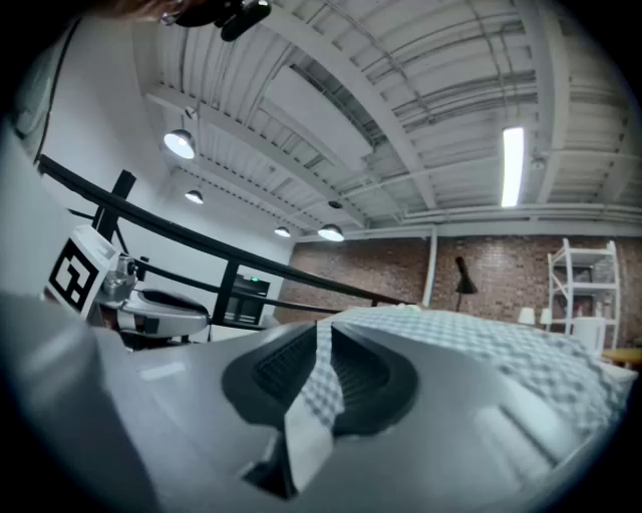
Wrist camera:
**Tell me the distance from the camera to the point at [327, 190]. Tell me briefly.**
Estimated at 10.5 ft.

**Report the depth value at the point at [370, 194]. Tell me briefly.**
Maybe 10.2 ft.

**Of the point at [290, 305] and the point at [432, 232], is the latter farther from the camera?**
yes

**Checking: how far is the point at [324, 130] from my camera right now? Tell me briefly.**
About 5.3 ft from the camera.

